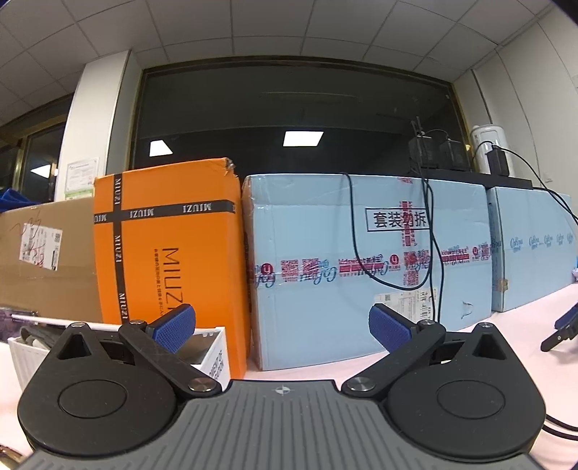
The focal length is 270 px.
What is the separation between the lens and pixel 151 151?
2.392m

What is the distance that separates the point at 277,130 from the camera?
10.527ft

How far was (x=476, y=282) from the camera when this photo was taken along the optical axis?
1.386ft

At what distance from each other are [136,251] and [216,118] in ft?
9.889

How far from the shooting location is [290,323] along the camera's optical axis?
0.367 m

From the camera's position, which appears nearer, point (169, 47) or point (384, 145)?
point (169, 47)

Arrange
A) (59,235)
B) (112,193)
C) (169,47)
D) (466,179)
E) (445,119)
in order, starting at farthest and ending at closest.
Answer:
1. (445,119)
2. (169,47)
3. (466,179)
4. (59,235)
5. (112,193)

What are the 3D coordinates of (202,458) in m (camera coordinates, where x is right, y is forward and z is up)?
(-0.014, 0.034, -0.037)

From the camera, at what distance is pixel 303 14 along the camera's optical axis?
1.511m

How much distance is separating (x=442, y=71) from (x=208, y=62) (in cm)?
238.8

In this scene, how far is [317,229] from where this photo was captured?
384 mm

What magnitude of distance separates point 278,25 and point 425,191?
6.826 ft

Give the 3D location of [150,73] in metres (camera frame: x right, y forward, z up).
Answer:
(-1.226, 1.960, 1.590)

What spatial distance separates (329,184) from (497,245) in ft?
1.361

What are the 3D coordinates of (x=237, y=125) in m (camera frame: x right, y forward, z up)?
(-0.531, 3.027, 1.408)

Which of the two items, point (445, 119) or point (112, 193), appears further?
point (445, 119)

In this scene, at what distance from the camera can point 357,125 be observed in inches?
127.02

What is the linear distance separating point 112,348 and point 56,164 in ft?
12.422

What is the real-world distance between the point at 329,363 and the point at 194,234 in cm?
26.5

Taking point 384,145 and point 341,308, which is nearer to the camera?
point 341,308

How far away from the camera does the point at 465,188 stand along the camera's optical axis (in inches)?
16.86

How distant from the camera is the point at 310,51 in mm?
2008

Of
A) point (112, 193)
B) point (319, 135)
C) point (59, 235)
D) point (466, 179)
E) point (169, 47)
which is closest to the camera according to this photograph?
point (112, 193)
